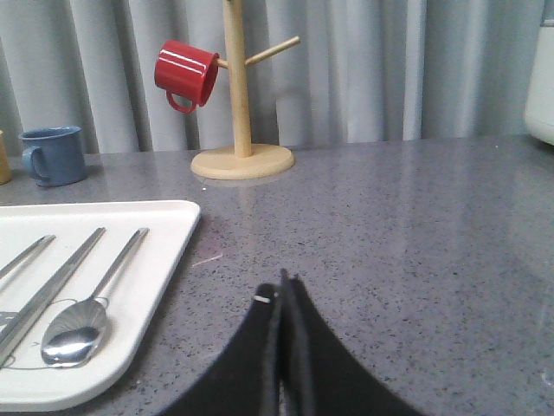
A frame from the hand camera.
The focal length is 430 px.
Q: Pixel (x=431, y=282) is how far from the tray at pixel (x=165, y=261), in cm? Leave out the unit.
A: 21
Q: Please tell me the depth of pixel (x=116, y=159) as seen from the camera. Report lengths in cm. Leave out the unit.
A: 69
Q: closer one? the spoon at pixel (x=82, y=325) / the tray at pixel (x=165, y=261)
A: spoon
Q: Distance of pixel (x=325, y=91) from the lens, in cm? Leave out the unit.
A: 68
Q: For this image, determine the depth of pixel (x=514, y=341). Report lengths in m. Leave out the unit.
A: 0.25
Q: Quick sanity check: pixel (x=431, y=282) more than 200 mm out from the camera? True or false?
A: true
